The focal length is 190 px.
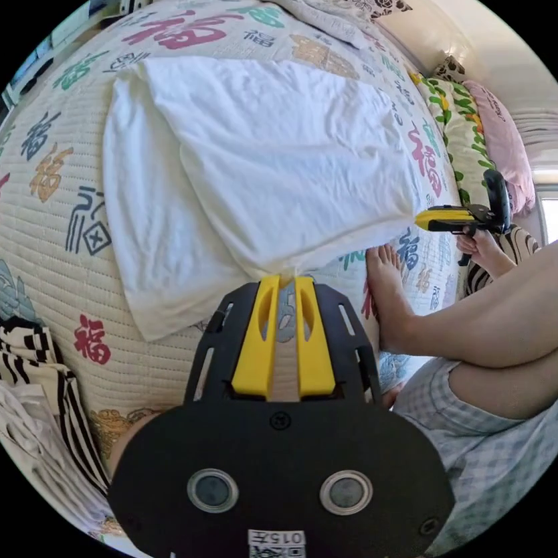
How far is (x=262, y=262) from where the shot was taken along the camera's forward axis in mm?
206

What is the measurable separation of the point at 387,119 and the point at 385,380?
652 mm

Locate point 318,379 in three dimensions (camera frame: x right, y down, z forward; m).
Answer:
(0.014, 0.037, 0.064)

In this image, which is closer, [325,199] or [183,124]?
[183,124]

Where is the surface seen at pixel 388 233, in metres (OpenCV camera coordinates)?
(0.187, -0.077, 0.282)

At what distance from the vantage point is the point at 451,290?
20.76 inches

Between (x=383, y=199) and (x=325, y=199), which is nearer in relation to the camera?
(x=325, y=199)

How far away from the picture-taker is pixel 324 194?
0.763 feet

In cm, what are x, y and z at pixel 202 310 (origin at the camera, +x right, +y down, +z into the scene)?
(-8.2, 3.4, 18.9)

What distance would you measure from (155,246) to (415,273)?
50.5cm

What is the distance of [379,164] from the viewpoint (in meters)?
0.276

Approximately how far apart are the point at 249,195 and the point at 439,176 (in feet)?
2.337

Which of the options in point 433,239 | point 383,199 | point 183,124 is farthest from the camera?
point 433,239

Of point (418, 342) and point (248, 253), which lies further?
point (418, 342)

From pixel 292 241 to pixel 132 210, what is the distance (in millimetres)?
180

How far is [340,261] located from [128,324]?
0.939 ft

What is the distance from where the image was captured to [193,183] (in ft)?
0.552

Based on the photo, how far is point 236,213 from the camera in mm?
187

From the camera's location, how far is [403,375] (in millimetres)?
409

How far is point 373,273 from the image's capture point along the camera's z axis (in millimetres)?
332

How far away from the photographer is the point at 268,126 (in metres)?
0.191

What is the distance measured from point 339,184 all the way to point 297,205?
3.31 inches

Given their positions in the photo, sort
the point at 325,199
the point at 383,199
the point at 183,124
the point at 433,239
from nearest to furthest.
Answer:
the point at 183,124, the point at 325,199, the point at 383,199, the point at 433,239
